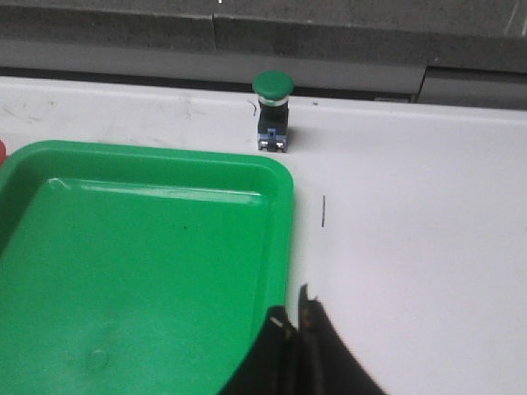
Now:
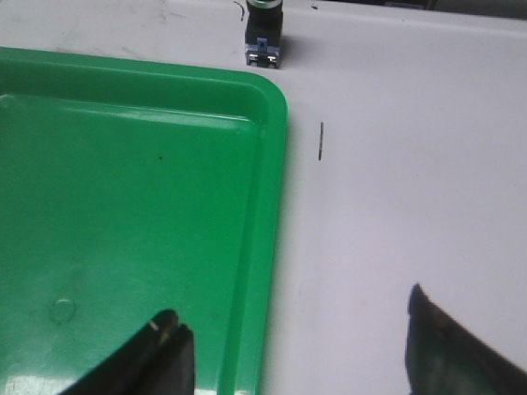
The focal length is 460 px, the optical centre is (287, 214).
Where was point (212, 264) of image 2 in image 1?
[229, 318]
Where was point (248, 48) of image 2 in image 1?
[260, 137]
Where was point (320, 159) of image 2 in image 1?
[323, 227]
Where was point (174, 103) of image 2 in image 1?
[197, 182]
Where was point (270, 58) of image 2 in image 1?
[278, 144]
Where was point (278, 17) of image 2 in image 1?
[284, 112]
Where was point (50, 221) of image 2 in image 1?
[88, 283]
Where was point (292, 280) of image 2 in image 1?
hidden
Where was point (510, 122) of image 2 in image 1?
[488, 193]
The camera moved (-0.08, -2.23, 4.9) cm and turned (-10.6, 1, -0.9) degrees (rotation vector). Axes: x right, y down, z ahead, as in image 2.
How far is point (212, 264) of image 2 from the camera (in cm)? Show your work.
Match in image 1: (229, 318)
Lens distortion: small
With the camera's turn undone = (229, 318) rotated by (10.6, -1, 0.9) degrees = (221, 230)
Parallax in y = 230 - 264 = -34 px
Pixels from centre = 230 - 214 = 16 px
Depth = (focal length * move down - pixels from centre * move ahead) / parallax = (460 * (-2.23) - 16 * 4.9) / (-34) = (-1025.8 - 78.4) / (-34) = -1104.2 / (-34) = 32.5 cm
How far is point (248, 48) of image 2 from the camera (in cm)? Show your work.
Match in image 1: (260, 137)
Lens distortion: small
With the camera's turn undone = (260, 137) rotated by (10.6, -1, 0.9) degrees = (252, 45)
Parallax in x = 252 - 248 = 4 px, too small to triangulate
Depth ~ 39.5 cm
